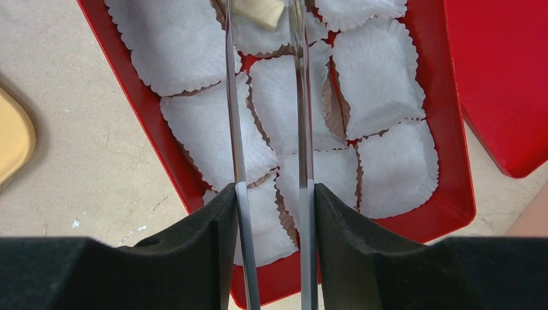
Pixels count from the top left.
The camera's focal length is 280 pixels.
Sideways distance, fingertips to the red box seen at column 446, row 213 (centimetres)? 14.3 cm right
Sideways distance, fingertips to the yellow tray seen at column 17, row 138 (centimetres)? 19.8 cm left
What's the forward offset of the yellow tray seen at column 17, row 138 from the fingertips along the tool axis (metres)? 0.063 m
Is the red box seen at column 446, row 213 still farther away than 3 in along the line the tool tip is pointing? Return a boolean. false
